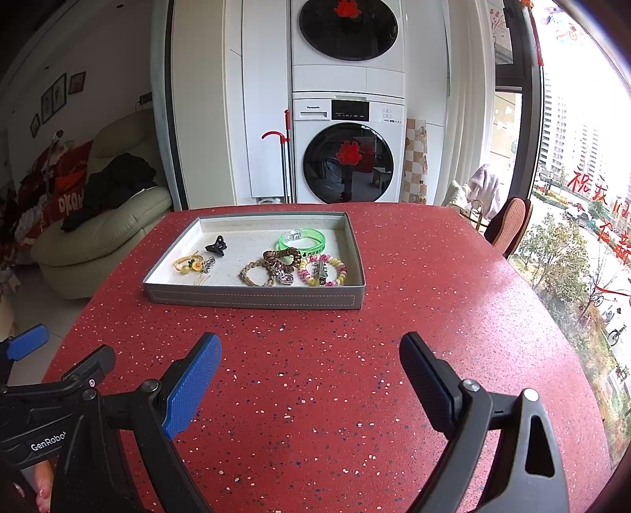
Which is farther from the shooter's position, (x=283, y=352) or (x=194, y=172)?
(x=194, y=172)

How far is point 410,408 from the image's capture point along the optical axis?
18.0 centimetres

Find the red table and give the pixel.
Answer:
[434, 284]

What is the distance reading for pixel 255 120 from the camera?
1.114 m

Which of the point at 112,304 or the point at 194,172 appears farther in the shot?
the point at 194,172

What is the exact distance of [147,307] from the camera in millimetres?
290

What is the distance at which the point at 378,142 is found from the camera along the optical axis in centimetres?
113.7

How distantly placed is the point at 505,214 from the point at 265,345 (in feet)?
2.799

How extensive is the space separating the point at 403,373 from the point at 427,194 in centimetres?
151.2

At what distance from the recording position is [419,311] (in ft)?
0.915

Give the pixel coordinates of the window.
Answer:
(584, 166)

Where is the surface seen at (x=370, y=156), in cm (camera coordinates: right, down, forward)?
(33.5, -61.1, 118.6)

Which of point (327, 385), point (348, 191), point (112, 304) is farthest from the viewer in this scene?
point (348, 191)

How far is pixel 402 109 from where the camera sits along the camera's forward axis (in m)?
1.011

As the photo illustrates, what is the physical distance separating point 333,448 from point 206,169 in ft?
3.722

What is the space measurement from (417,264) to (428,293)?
6.6cm

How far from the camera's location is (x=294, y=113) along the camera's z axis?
105.8 cm

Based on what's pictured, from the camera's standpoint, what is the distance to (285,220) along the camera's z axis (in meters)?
0.445

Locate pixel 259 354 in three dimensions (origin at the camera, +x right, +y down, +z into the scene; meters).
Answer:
(-0.051, 0.088, 0.237)
